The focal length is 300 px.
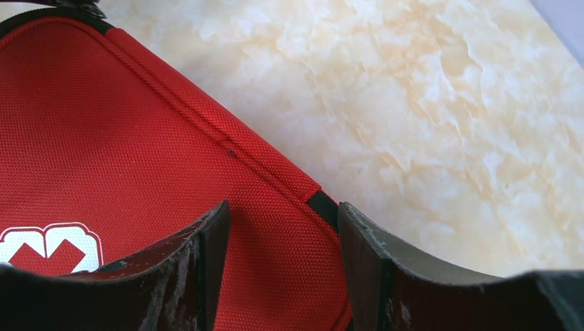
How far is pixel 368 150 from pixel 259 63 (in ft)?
0.397

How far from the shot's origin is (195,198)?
0.158 meters

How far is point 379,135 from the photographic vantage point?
24.1 centimetres

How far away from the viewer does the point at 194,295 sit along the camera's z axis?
90 millimetres

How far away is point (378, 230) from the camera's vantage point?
0.349 ft

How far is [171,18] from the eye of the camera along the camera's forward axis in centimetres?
27.7

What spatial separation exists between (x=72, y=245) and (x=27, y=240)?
24 mm

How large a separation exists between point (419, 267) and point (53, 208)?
0.600 feet

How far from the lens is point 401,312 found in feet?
0.220

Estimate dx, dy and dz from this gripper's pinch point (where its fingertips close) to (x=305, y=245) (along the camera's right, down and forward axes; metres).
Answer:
(0.011, 0.018, 0.000)

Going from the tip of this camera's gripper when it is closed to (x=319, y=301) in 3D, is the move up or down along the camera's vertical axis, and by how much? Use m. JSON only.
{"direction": "down", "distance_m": 0.046}

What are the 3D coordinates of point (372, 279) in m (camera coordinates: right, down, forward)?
(0.024, 0.034, 0.089)

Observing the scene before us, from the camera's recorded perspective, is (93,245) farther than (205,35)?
No

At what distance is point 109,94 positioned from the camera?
16.9cm

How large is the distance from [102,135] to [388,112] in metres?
0.203

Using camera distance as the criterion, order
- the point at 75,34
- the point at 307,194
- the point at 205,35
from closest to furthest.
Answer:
the point at 307,194 < the point at 75,34 < the point at 205,35

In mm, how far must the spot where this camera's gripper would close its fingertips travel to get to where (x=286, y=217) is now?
5

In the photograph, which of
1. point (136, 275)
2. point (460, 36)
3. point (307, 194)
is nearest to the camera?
point (136, 275)

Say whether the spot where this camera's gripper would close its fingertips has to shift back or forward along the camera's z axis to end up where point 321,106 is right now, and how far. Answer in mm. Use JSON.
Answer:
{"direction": "forward", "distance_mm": 100}

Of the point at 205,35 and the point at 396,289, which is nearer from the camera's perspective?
the point at 396,289

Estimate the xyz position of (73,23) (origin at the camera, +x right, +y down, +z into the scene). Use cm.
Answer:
(-13.0, -8.6, 17.5)

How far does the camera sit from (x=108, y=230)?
6.21 inches

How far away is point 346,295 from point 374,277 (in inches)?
2.61

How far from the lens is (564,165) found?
224 millimetres

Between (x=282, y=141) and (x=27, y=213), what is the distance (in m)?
0.168

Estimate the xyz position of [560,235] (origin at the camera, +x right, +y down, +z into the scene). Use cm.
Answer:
(19.7, 5.0, 21.6)

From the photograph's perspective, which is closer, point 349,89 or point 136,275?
point 136,275
